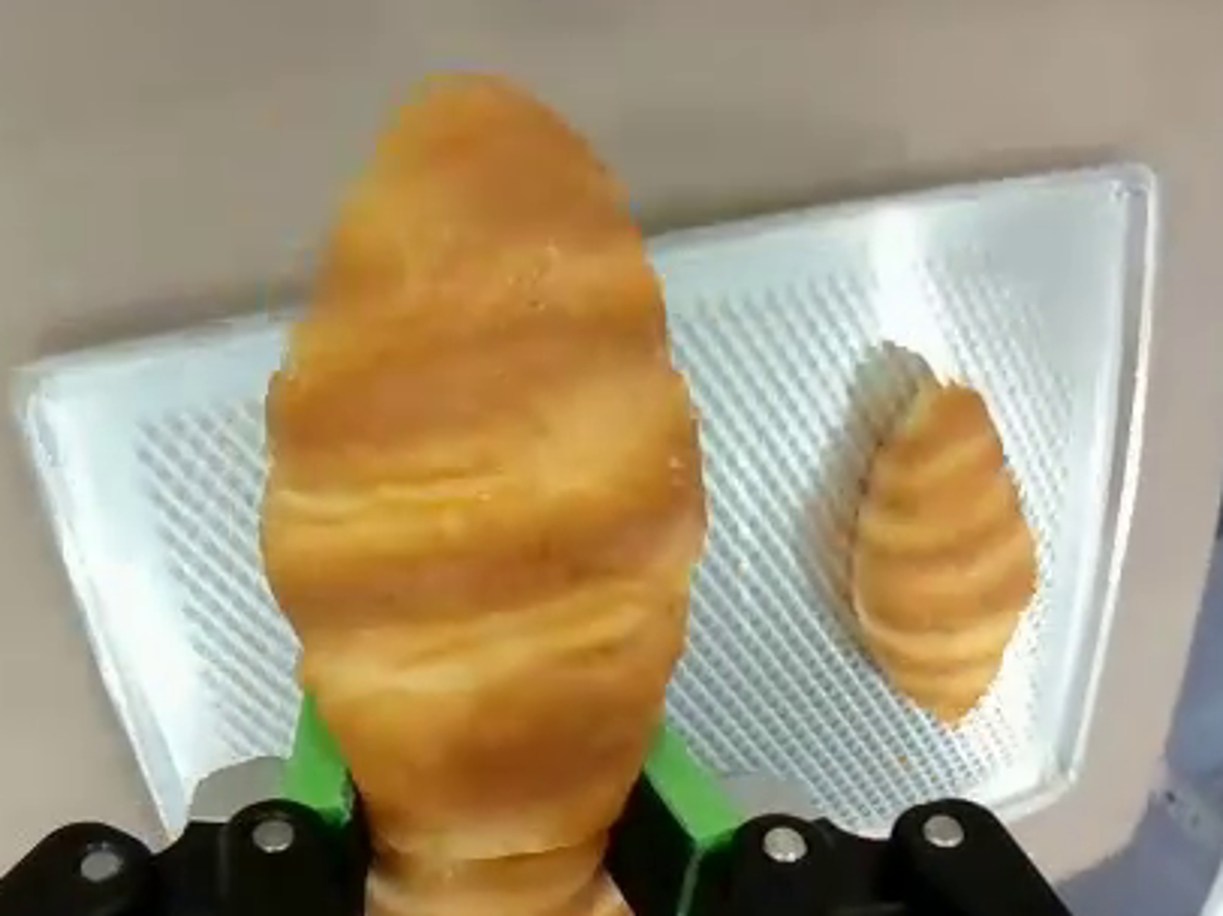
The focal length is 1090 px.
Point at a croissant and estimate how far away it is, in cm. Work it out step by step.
Location: (474, 522)
Edge pixels: (264, 539), (697, 563)
Size in pixels = sqrt((697 - 264)^2 + (563 - 539)^2) = 434 px
Real size: about 4.7 cm
Distance = focal length * real size / size in pixels = 1090 * 4.7 / 434 = 11.8 cm
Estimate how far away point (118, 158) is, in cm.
29.4
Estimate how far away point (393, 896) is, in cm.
12.1
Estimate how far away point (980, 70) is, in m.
0.340
